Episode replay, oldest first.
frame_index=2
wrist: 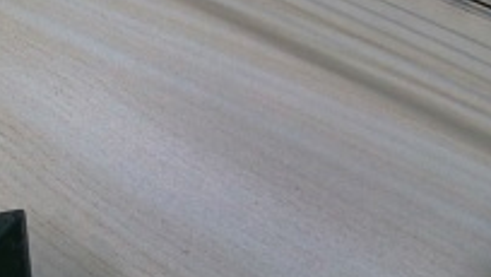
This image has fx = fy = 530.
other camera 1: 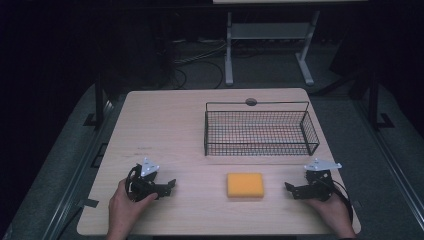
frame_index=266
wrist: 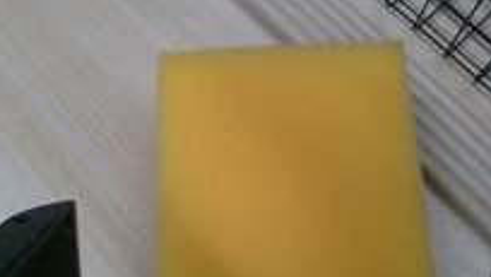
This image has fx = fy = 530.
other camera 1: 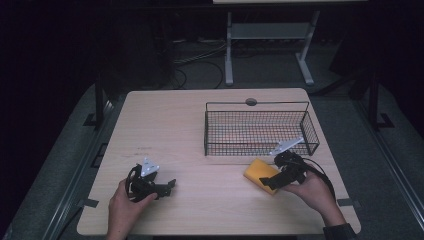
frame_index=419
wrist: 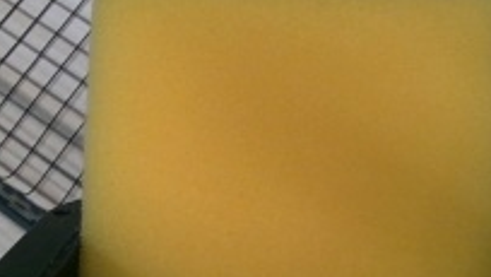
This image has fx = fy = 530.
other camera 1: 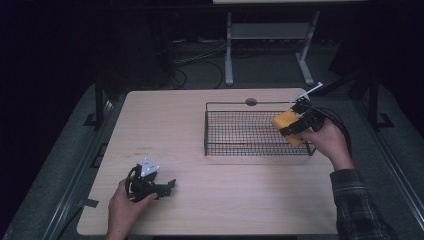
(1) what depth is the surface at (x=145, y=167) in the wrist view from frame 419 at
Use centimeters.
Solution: Roughly 7.7 centimeters.
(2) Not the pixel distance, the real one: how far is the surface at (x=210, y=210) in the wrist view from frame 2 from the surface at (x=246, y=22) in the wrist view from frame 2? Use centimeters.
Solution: About 5.1 centimeters, straight-line.
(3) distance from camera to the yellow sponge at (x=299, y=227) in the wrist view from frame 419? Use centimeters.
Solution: 7.7 centimeters or so.
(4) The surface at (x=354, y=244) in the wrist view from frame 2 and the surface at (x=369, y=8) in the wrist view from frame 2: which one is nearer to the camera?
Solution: The surface at (x=354, y=244) in the wrist view from frame 2 sits closer.
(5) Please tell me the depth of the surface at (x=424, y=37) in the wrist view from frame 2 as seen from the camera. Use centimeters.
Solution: About 13.0 centimeters from the camera.
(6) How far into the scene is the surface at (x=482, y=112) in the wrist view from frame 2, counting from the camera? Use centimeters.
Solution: Depth: 11.9 centimeters.
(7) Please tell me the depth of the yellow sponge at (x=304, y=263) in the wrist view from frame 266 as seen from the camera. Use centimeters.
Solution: Roughly 12.5 centimeters from the viewpoint.
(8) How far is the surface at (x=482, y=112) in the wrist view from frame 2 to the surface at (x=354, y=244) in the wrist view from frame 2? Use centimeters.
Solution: About 4.4 centimeters apart.
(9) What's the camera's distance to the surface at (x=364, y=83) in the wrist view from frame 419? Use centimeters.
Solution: That's 8.0 centimeters.
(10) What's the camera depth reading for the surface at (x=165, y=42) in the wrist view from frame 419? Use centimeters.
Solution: Around 8.0 centimeters.
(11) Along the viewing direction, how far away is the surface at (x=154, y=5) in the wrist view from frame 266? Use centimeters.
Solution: 18.9 centimeters or so.
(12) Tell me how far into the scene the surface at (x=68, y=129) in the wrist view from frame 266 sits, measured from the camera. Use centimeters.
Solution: Its depth is about 17.3 centimeters.
